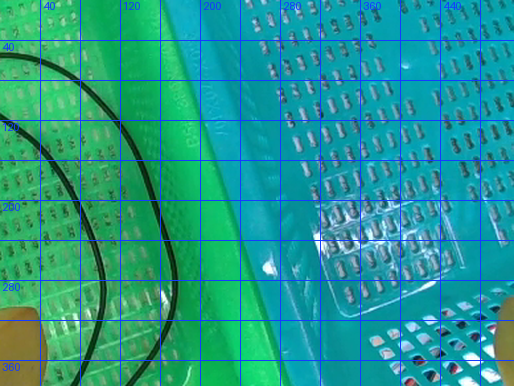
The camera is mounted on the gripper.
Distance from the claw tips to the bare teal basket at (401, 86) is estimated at 0.242 metres.
